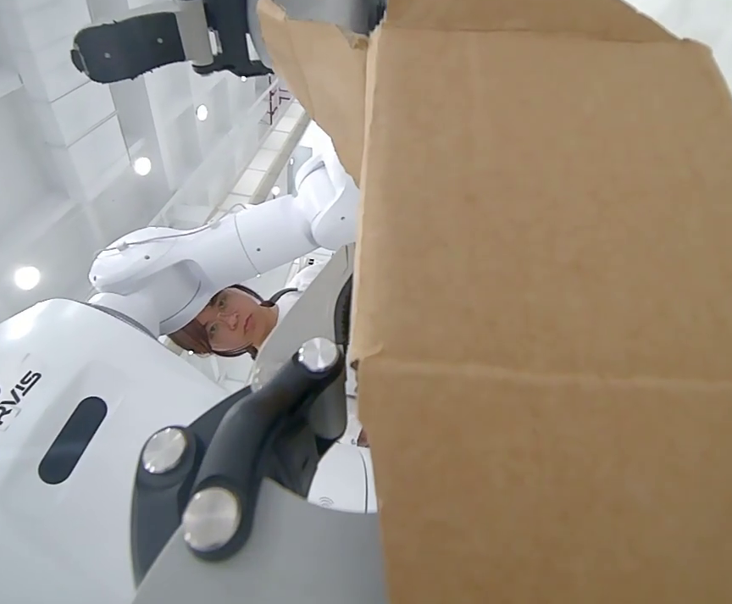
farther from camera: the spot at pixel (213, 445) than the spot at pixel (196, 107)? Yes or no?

No.

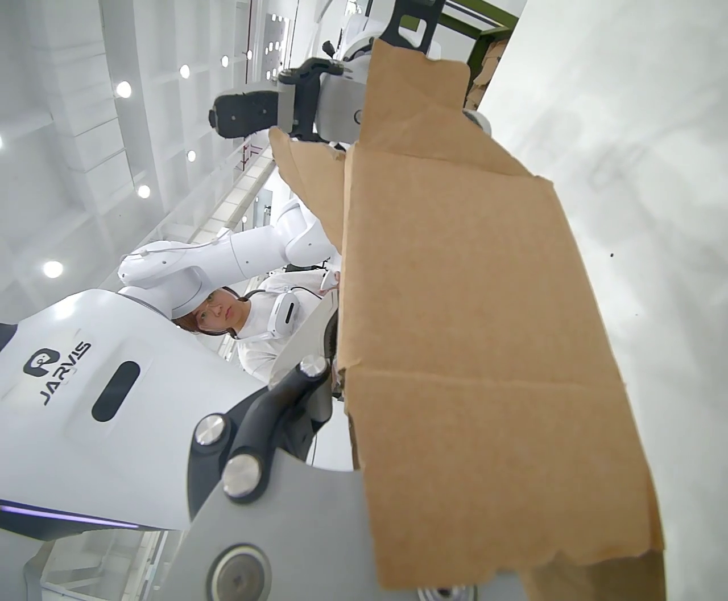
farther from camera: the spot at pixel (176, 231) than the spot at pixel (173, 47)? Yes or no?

Yes.

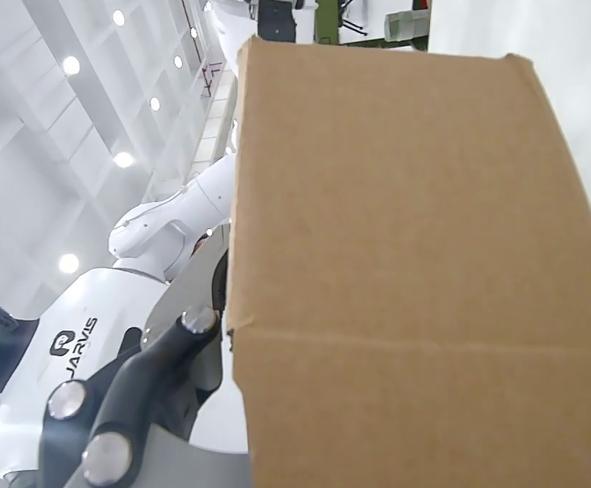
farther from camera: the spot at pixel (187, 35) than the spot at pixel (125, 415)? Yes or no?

Yes.

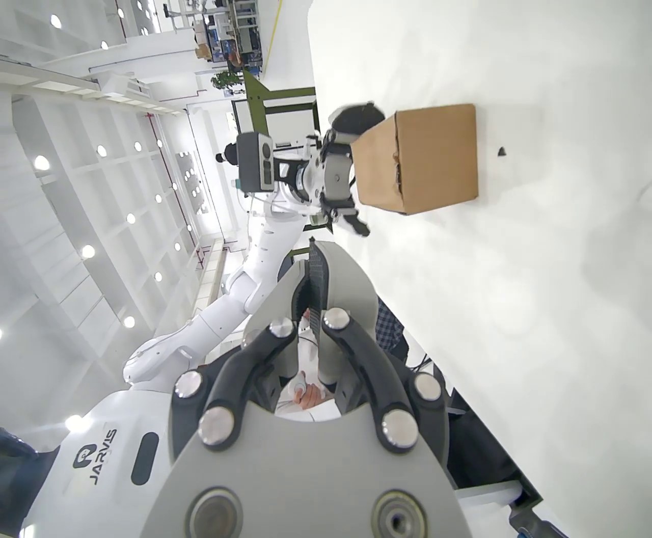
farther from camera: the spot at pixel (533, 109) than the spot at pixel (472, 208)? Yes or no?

No.

